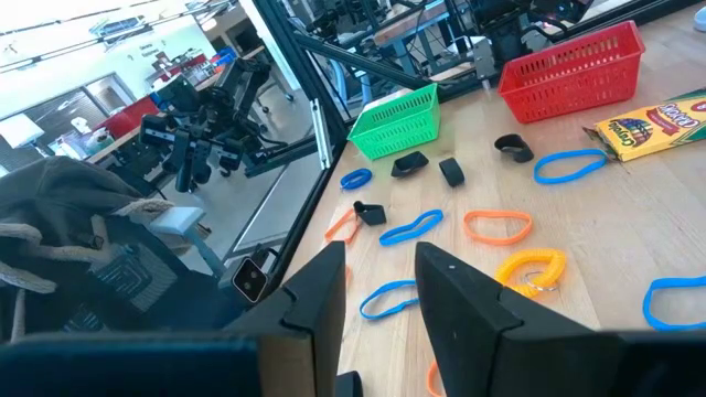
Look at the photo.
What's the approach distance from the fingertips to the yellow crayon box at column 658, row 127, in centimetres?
The remaining forward travel before the fingers are even with the yellow crayon box at column 658, row 127 is 24.8 centimetres.
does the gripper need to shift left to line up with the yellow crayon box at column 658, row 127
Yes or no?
no
